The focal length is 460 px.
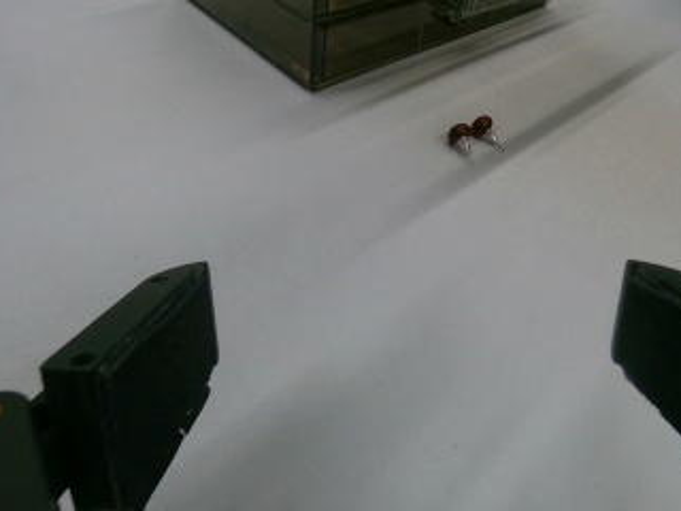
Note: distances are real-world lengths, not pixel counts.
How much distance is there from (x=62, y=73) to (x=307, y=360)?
19.6 cm

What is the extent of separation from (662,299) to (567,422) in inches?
3.08

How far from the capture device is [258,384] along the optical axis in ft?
0.459

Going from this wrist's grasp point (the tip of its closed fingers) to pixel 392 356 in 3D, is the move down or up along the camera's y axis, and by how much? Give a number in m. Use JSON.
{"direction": "down", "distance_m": 0.025}

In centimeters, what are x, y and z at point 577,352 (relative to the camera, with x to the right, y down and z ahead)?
(8.2, 3.4, 15.5)

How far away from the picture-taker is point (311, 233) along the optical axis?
0.592 ft

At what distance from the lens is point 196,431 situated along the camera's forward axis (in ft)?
0.426

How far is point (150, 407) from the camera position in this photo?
2.71 inches

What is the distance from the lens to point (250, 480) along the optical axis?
0.123 m

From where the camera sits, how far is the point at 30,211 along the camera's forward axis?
17.6 centimetres

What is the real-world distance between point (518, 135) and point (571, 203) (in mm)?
51

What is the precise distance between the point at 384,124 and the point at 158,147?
0.106 meters

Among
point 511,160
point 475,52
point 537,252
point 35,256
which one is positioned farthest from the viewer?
point 475,52

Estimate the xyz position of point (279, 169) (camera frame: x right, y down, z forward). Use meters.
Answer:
(-0.026, -0.037, 0.202)

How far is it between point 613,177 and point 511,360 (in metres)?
0.126

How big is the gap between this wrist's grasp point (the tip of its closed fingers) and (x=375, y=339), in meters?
0.045

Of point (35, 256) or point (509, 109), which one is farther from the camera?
point (509, 109)

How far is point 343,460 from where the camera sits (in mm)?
128

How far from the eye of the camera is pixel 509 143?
0.753 feet

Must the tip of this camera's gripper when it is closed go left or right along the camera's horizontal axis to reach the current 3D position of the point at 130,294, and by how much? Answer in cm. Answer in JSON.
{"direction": "left", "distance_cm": 5.0}

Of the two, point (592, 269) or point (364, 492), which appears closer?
point (364, 492)

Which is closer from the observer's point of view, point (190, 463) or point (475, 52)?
point (190, 463)

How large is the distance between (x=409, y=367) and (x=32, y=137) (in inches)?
7.20

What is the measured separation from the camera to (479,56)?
0.937 ft

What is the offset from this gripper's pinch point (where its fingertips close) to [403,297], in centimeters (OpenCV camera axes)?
(0.7, 0.7, 5.1)

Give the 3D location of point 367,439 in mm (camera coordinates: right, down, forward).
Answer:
(8, 53, 132)

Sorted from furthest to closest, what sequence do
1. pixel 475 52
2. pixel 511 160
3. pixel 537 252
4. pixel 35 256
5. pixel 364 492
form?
pixel 475 52 → pixel 511 160 → pixel 537 252 → pixel 35 256 → pixel 364 492
